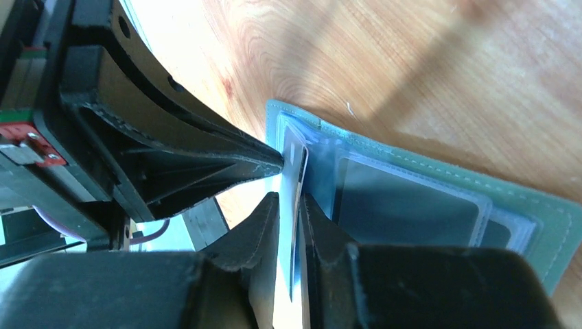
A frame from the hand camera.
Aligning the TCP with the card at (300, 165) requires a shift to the right.
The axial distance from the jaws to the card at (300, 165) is 1.9 cm.
